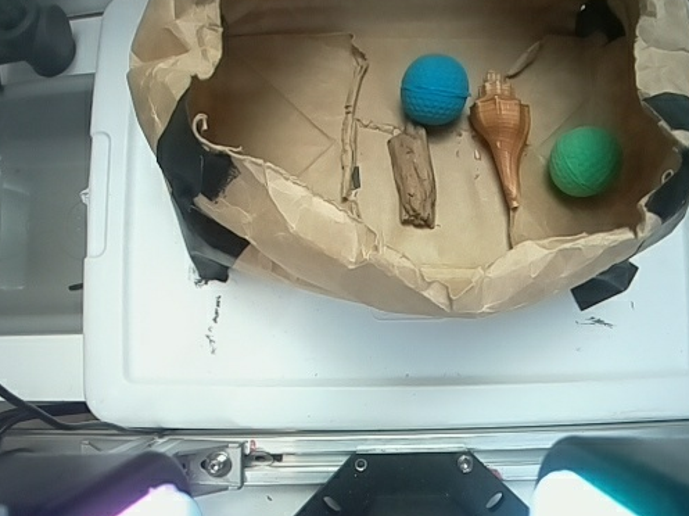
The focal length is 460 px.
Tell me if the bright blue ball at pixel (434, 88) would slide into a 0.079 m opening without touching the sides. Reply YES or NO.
YES

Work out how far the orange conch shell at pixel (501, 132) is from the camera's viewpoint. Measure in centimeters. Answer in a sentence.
Along the camera's viewing axis, the orange conch shell at pixel (501, 132) is 27.0 cm out.

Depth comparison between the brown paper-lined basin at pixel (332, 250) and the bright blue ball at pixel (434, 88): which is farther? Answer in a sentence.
Ranking the brown paper-lined basin at pixel (332, 250) and the bright blue ball at pixel (434, 88) by depth, the farther comes out as the bright blue ball.

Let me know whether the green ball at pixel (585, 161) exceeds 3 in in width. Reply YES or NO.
NO

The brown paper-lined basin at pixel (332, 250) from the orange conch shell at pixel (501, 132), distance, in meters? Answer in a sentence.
distance from the brown paper-lined basin at pixel (332, 250) to the orange conch shell at pixel (501, 132) is roughly 0.164 m

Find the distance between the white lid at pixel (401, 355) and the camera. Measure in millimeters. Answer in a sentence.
The distance between the lens and the white lid at pixel (401, 355) is 286 mm.

